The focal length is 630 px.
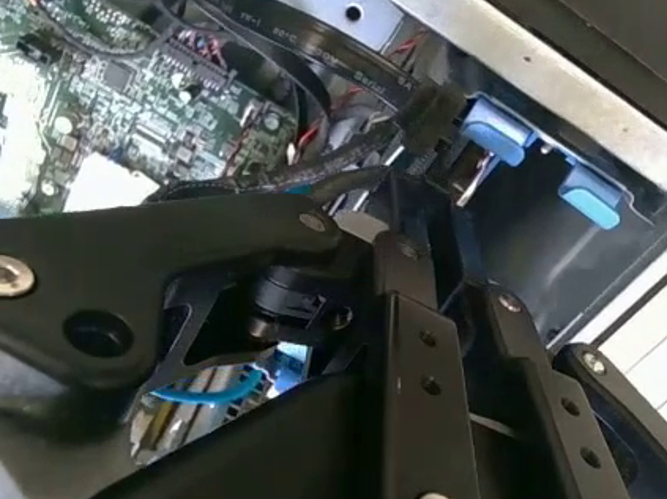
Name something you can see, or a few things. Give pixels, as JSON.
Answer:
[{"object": "black cable connector", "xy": [432, 120]}]

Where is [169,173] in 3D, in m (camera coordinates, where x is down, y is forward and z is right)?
(-0.039, 0.328, -0.083)

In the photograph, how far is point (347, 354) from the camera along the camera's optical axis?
10.4 centimetres

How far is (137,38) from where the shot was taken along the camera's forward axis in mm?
294

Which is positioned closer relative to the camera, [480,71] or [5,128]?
[480,71]

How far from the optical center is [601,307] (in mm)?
163

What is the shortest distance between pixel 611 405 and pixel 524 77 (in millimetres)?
70

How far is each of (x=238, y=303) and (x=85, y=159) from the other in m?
0.249

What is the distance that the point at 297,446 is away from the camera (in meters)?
0.077

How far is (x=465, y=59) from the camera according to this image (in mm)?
150

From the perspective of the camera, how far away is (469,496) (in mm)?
70

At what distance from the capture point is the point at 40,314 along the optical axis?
2.80 inches

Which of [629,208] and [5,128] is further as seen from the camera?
[5,128]

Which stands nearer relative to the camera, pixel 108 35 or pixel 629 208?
pixel 629 208

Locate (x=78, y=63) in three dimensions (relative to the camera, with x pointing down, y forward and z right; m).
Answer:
(-0.087, 0.303, -0.119)

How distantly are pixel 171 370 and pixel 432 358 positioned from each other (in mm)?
39

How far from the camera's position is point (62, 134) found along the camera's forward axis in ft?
1.066

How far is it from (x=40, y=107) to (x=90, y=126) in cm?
2.5
